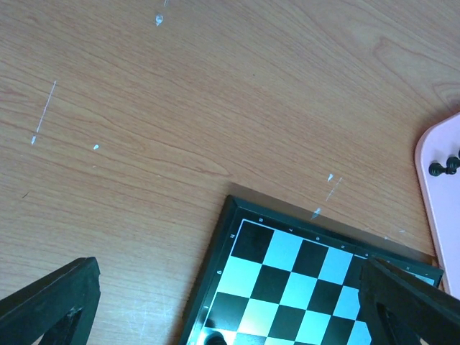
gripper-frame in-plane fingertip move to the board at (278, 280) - Right by 4.4cm and down by 12.1cm
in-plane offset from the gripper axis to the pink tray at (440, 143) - Right by 24.2cm and down by 3.1cm
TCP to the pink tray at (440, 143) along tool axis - 23.4cm
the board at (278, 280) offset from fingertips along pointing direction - 11.7cm
